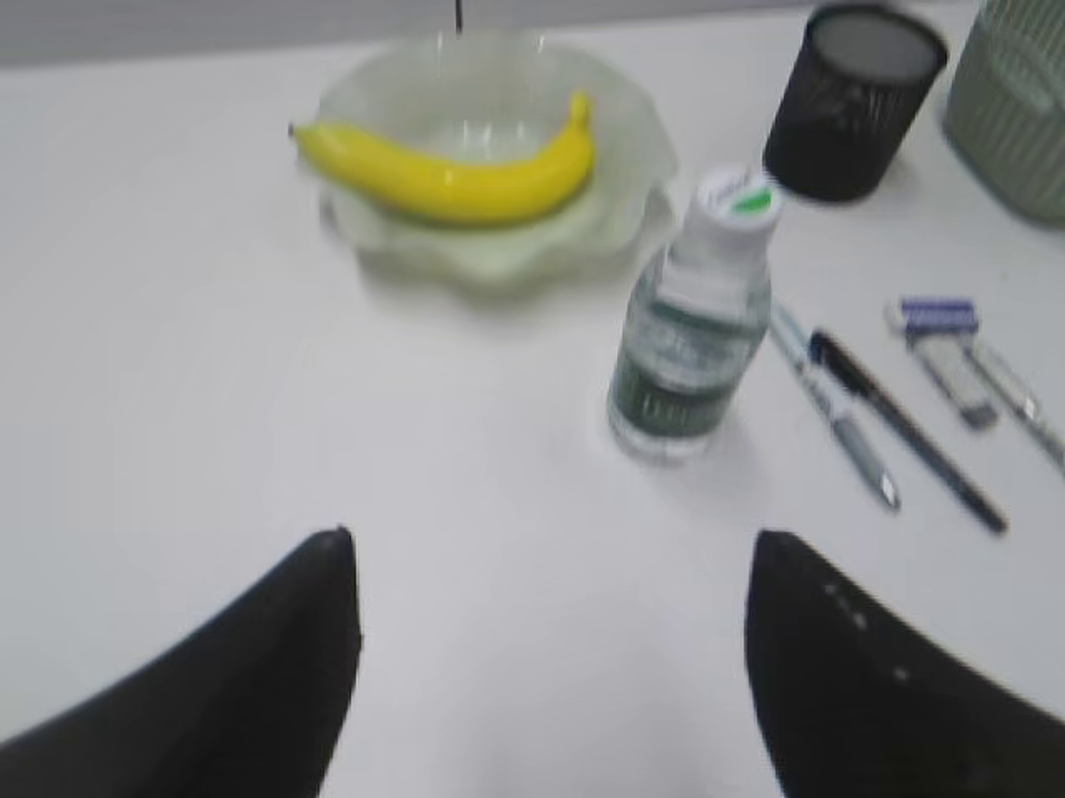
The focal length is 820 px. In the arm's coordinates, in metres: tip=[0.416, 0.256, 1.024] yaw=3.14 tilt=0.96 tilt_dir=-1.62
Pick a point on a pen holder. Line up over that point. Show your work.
Pen holder: pixel (849, 100)
Going straight down, the gripper lands: below the picture
Offset right in the picture ≈ 0.185 m
Offset up in the picture ≈ 0.343 m
Picture right, in the arm's axes = (cos(yaw), sin(yaw)) = (cos(3.14), sin(3.14)) = (-1.000, 0.002)
Picture up, in the arm's axes = (-sin(yaw), cos(yaw)) = (-0.002, -1.000)
Move = offset right * picture right + offset up * picture up = 0.185 * (-1.000, 0.002) + 0.343 * (-0.002, -1.000) = (-0.186, -0.343) m
Goal = tip + move = (0.416, 0.256) + (-0.186, -0.343) = (0.230, -0.087) m
Distance to move = sqrt((-0.186)^2 + (-0.343)^2) = 0.390 m
Lined up before the move (within 0.02 m)? 0.390 >= 0.02, so no
